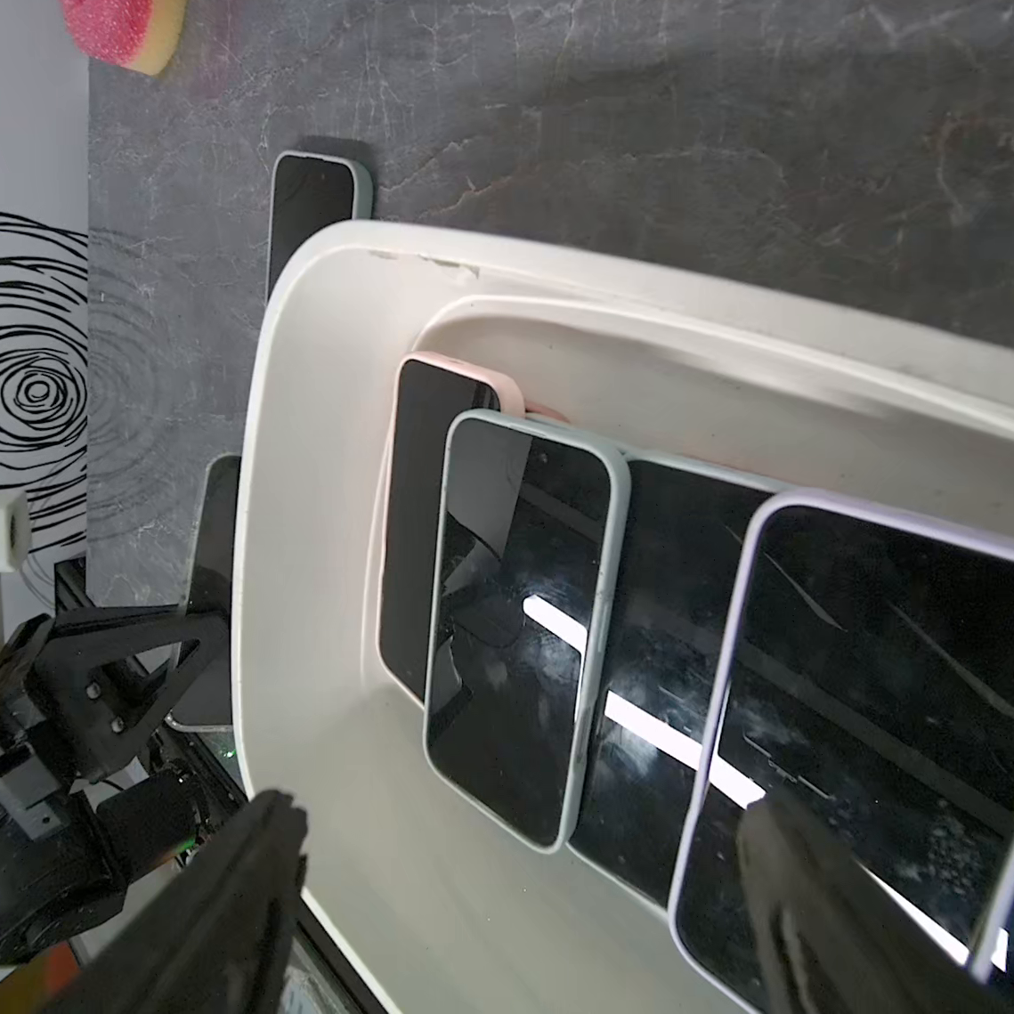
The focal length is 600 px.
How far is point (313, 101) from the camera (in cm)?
32.1
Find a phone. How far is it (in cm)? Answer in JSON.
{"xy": [537, 482], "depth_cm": 20.4}
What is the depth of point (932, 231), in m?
0.172
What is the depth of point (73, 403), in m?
0.603
